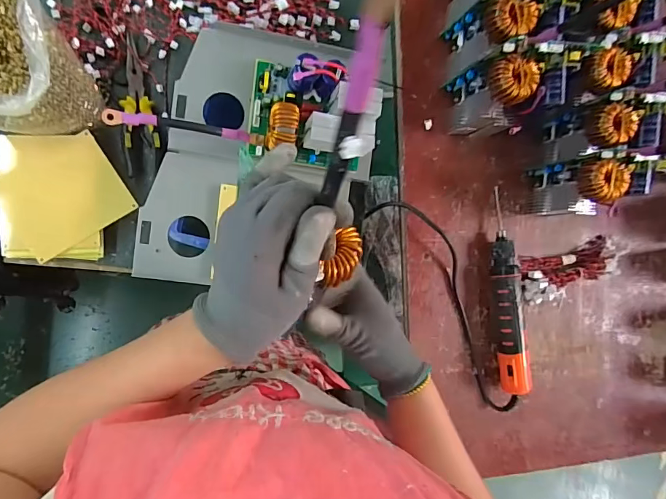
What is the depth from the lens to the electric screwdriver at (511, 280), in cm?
62.8
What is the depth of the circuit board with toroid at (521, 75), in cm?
55.6
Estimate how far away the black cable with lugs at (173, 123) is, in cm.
51.2
